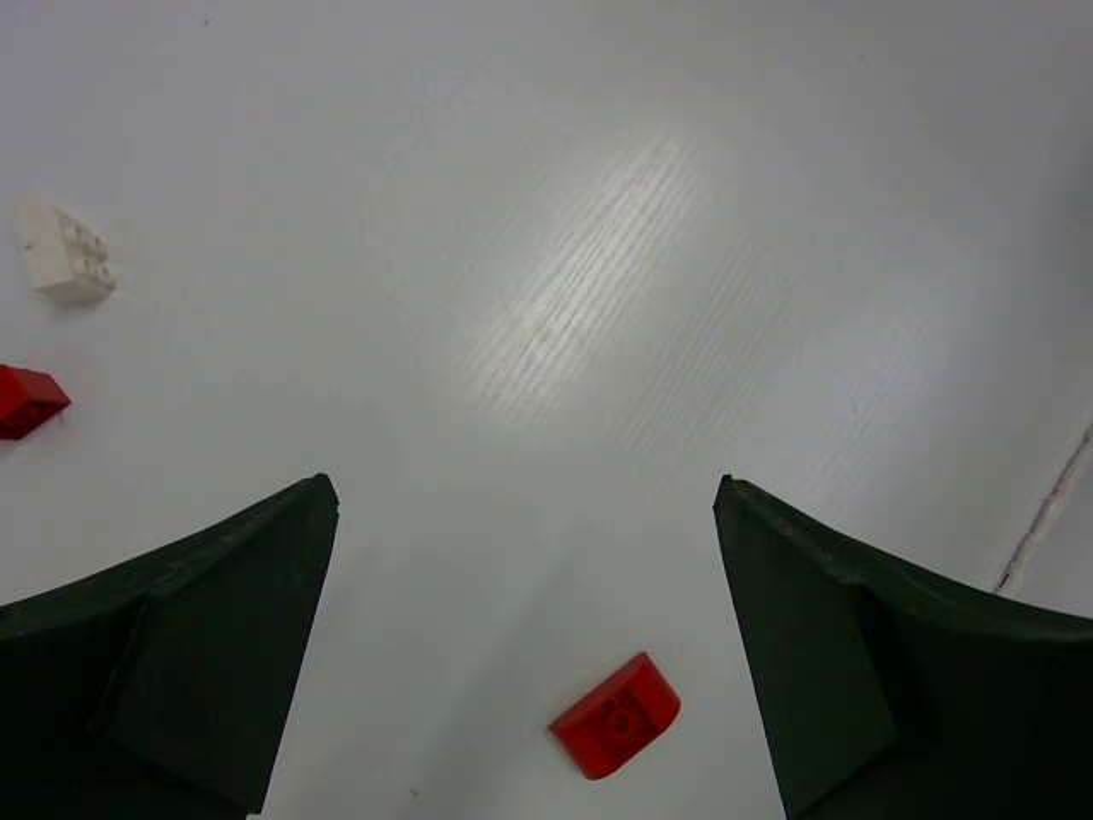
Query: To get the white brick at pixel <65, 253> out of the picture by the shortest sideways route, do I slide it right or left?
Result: Left
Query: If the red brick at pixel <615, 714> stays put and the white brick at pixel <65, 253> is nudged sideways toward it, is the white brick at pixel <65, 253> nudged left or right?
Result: Right
